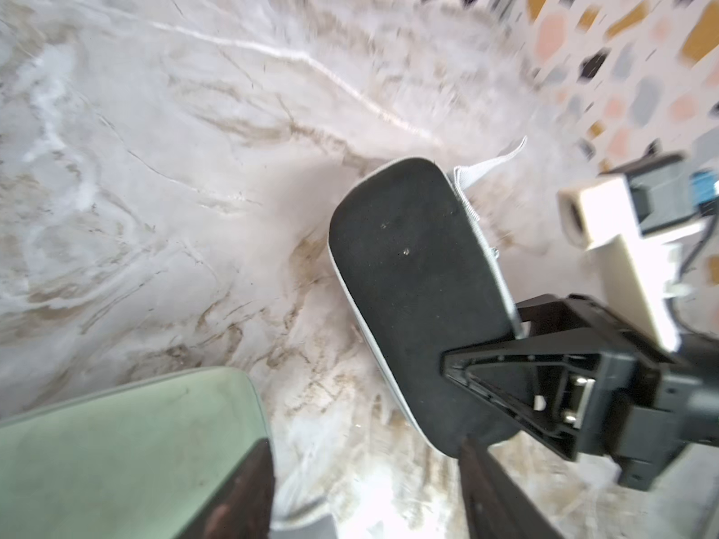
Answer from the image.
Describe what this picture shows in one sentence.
A black robotic gripper holds a black, rounded rectangular item with pale edges above a marbled surface, with a mint green item at the lower left.

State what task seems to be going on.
A robot gripper is handling a black case-like item on a marbled surface.

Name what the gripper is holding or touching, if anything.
A black rounded case-like item

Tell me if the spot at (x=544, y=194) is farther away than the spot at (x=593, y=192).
Yes.

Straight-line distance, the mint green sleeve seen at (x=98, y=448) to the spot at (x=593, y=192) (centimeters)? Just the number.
26.0

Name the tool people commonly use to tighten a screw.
A screwdriver

